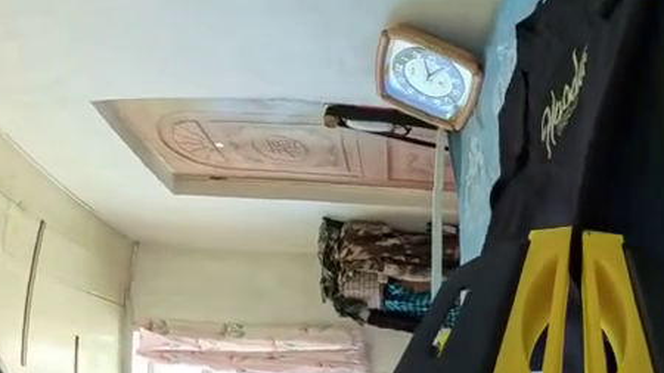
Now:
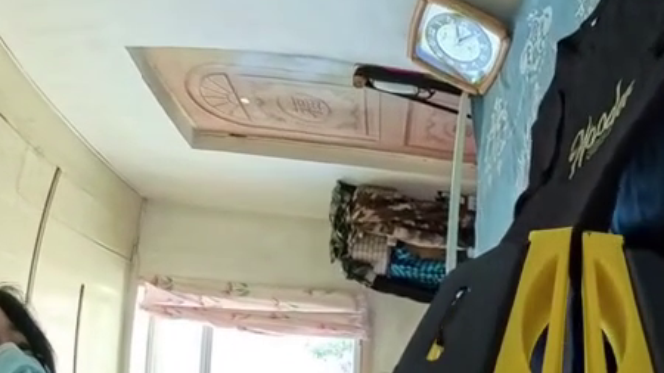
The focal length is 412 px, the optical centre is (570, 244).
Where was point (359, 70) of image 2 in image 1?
[329, 109]
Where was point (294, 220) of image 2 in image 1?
[285, 256]
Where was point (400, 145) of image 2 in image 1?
[384, 179]
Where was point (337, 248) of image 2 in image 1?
[327, 287]
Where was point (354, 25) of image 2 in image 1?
[318, 65]
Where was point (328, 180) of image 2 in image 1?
[314, 217]
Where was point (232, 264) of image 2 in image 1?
[226, 305]
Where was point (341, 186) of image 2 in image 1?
[327, 223]
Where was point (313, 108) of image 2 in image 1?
[290, 148]
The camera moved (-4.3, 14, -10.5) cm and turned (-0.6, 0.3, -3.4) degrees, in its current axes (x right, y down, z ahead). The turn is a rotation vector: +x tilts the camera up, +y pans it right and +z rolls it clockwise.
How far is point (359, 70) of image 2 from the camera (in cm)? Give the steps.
Match in image 1: (329, 109)
Lens distortion: too large to triangulate
Depth ≈ 165.6 cm
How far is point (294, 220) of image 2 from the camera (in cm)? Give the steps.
Match in image 1: (285, 256)
Lens distortion: too large to triangulate
Depth ≈ 318.0 cm
